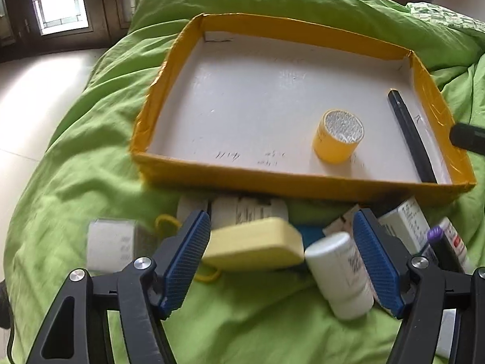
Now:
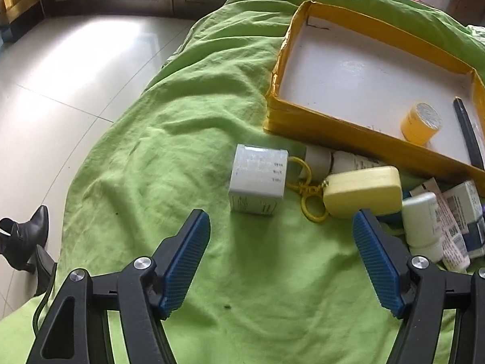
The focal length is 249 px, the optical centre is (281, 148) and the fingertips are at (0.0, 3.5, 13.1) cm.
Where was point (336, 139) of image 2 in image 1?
[217, 184]
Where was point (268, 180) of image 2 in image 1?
[117, 259]
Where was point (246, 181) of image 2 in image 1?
[98, 260]
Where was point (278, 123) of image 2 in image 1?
[151, 175]
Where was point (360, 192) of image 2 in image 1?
[234, 253]
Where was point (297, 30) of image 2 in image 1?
[185, 53]
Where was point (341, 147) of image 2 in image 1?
[227, 190]
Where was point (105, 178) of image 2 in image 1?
[19, 252]
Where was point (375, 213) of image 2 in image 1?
[271, 268]
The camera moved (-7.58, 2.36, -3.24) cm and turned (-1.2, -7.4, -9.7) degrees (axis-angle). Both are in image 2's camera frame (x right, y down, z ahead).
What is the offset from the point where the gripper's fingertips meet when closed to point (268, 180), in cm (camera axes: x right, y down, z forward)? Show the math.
Match in image 1: (117, 259)
Lens distortion: too large to triangulate
Estimated depth: about 14.9 cm
Right of the camera = (x - centre x) * depth / focal length = (268 - 281) * 14.9 / 249 = -0.8 cm
Down from the camera = (y - centre y) * depth / focal length = (180 - 148) * 14.9 / 249 = 1.9 cm
From the fingertips = (right, down, depth) - fingertips = (-0.8, 1.9, 14.9) - (0.0, 3.5, 13.1) = (-0.8, -1.6, 1.8) cm
Is that point where the fingertips would close? no
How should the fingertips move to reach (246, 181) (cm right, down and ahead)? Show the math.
Match in image 1: (98, 260)
Lens distortion: too large to triangulate
Estimated depth: about 14.7 cm
Right of the camera = (x - centre x) * depth / focal length = (246 - 281) * 14.7 / 249 = -2.1 cm
Down from the camera = (y - centre y) * depth / focal length = (181 - 148) * 14.7 / 249 = 1.9 cm
From the fingertips = (right, down, depth) - fingertips = (-2.1, 1.9, 14.7) - (0.0, 3.5, 13.1) = (-2.1, -1.6, 1.6) cm
Is that point where the fingertips would close? no
